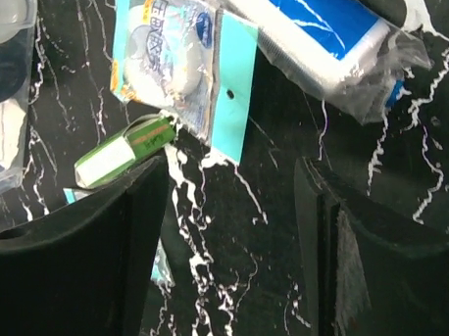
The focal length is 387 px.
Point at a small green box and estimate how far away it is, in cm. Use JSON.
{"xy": [124, 156], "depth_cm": 20.7}
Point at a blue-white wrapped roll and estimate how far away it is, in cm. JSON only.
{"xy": [290, 9], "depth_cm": 13.9}
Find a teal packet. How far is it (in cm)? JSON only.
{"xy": [172, 63], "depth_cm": 19.1}
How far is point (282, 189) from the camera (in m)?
0.206
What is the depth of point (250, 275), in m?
0.241
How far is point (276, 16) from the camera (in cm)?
14.2
